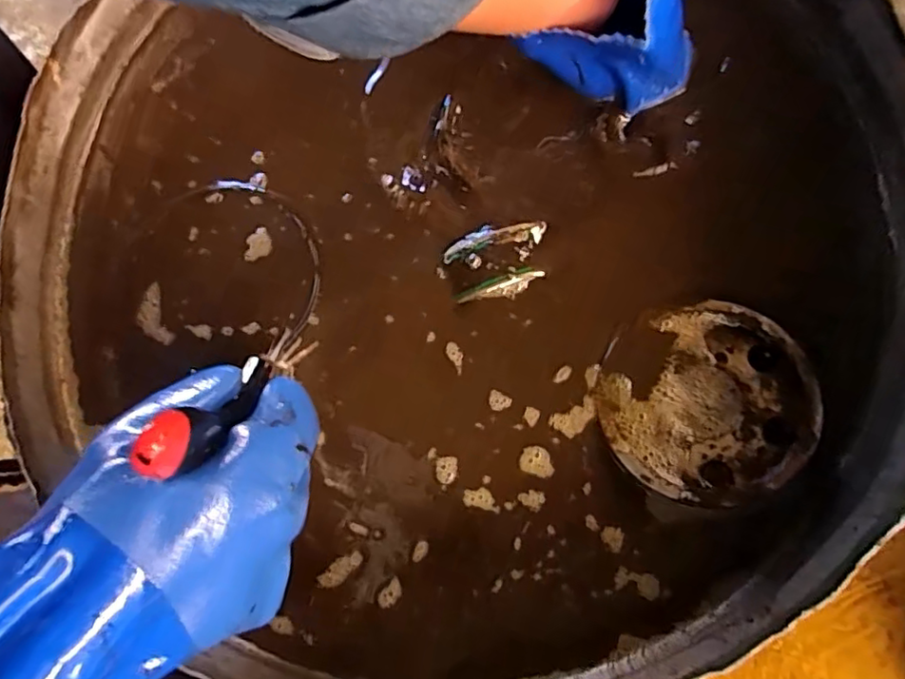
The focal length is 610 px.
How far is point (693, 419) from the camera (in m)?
0.34
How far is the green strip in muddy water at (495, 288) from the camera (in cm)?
38.5
